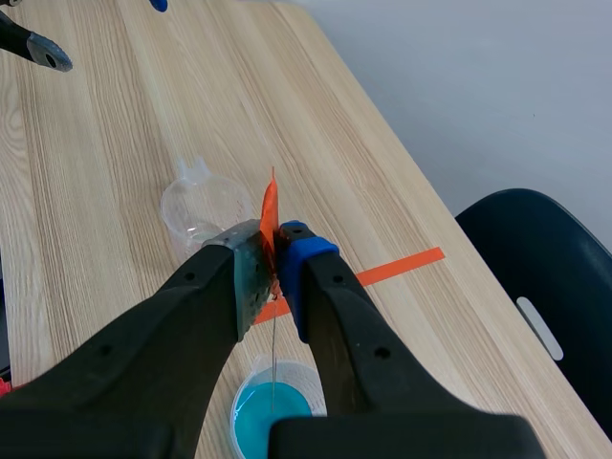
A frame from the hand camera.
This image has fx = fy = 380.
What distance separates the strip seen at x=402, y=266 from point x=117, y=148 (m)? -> 0.428m
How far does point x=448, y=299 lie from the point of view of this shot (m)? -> 0.519m
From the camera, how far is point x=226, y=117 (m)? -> 0.596m
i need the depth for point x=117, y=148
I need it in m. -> 0.510m
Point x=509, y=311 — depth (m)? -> 0.536m
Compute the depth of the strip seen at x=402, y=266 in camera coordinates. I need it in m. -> 0.530m
